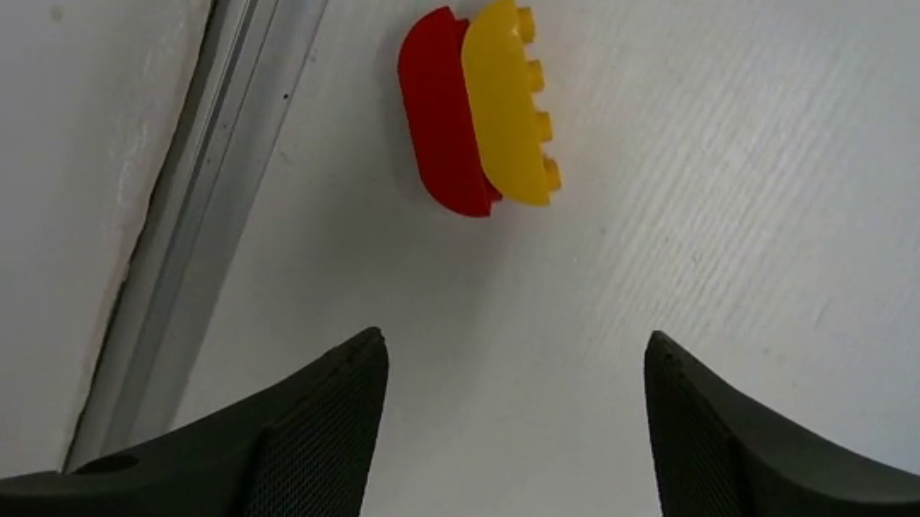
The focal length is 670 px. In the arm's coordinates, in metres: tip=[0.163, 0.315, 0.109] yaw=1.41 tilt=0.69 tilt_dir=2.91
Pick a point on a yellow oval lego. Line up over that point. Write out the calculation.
Yellow oval lego: at (503, 81)
Spot straight below the gripper: (508, 263)
Gap right in the picture ≈ -0.002 m
Gap up in the picture ≈ 0.061 m
Picture right, in the arm's axes = (cos(yaw), sin(yaw)) = (cos(1.41), sin(1.41)) = (0.160, 0.987)
Picture up, in the arm's axes = (-sin(yaw), cos(yaw)) = (-0.987, 0.160)
Move = gap right · picture right + gap up · picture up = -0.002 · (0.160, 0.987) + 0.061 · (-0.987, 0.160) = (-0.061, 0.008) m
Goal = tip + move = (0.163, 0.315) + (-0.061, 0.008) = (0.102, 0.323) m
Length of the move = √((-0.061)² + 0.008²) = 0.062 m
Lined up before the move (within 0.02 m)? 0.062 ≥ 0.02, so no
